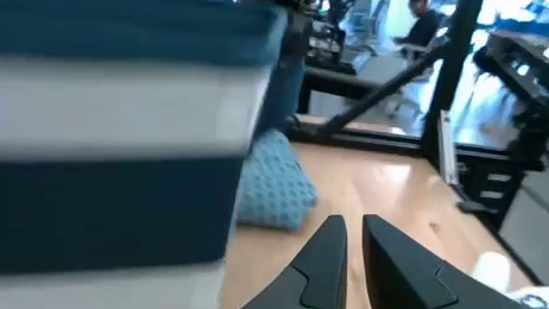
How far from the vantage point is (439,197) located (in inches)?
24.68

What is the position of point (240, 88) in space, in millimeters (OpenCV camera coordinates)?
(-11, -23, 135)

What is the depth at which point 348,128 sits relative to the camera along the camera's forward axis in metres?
0.830

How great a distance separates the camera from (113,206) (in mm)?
154

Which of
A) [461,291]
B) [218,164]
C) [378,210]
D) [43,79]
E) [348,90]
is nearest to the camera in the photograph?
[461,291]

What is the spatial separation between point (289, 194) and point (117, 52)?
387 millimetres

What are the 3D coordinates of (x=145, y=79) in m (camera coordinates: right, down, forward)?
(-0.041, -0.024, 0.128)

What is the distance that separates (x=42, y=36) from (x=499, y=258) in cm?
46.9

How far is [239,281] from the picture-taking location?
1.314 feet

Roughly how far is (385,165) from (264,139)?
0.833 ft

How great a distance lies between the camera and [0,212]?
5.89 inches

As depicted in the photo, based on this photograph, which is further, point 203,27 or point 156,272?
point 156,272

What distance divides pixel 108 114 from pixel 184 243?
6.6 centimetres

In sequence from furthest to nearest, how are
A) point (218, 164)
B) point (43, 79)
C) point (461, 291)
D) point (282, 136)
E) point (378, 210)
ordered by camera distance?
point (282, 136) > point (378, 210) > point (218, 164) > point (43, 79) > point (461, 291)

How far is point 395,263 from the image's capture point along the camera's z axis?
7.3cm

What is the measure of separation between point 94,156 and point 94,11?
0.048 meters

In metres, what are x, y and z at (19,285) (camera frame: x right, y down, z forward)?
(-0.107, 0.056, 0.173)

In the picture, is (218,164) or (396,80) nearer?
(218,164)

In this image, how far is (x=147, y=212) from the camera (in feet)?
0.519

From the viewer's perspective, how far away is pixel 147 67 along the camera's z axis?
12.6 centimetres

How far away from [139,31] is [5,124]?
5.3cm

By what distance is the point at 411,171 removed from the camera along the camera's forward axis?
0.713m

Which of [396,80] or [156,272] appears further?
[396,80]
